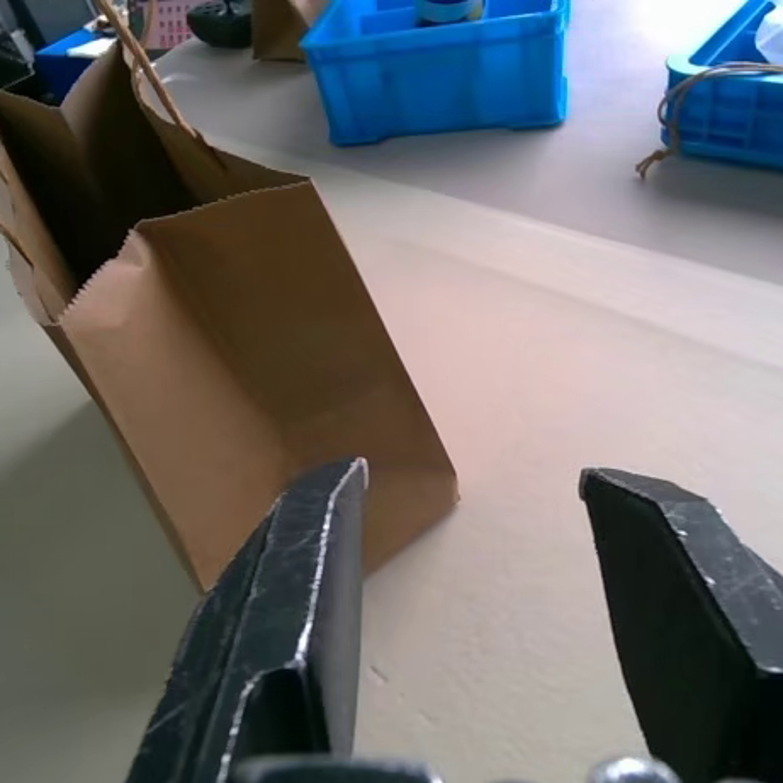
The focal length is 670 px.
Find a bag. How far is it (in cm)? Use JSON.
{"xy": [230, 343], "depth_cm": 22.3}
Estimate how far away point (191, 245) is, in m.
0.20
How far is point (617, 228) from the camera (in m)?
0.39
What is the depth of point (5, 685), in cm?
25.9
